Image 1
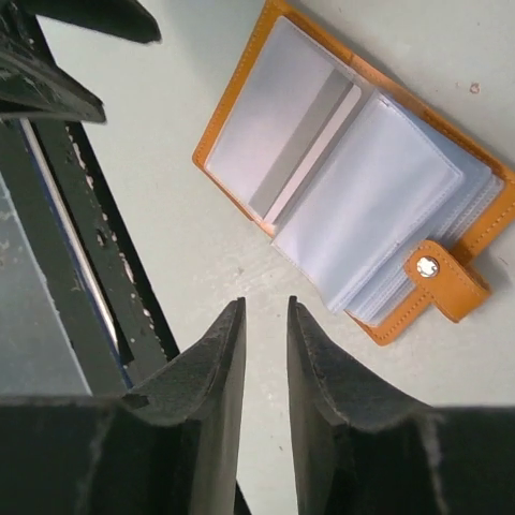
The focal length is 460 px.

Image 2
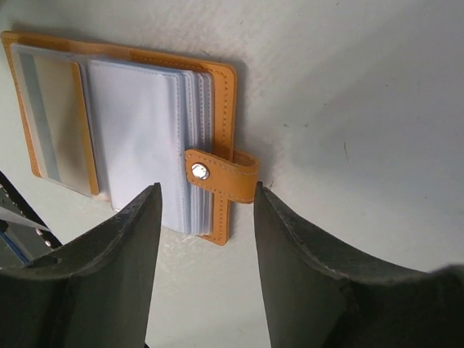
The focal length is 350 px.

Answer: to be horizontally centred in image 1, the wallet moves left.
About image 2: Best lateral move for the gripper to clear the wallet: right.
